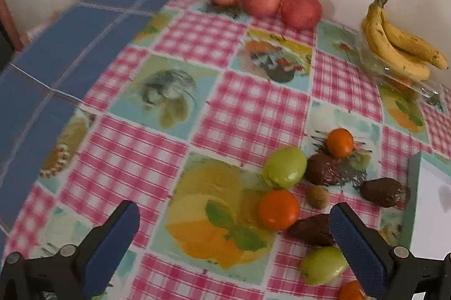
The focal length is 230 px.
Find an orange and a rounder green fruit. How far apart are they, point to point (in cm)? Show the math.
Orange: pixel (279, 206), depth ≈ 19.6 cm
Rounder green fruit: pixel (285, 166), depth ≈ 21.3 cm
Difference across the image ≈ 3.6 cm
Depth difference = 21.3 − 19.6 = 1.7 cm
Distance = √(difference across the image² + depth difference²) = √(3.6² + 1.7²) = 4.0 cm
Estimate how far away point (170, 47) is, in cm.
32.0
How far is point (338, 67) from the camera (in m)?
0.337
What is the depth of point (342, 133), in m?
0.243
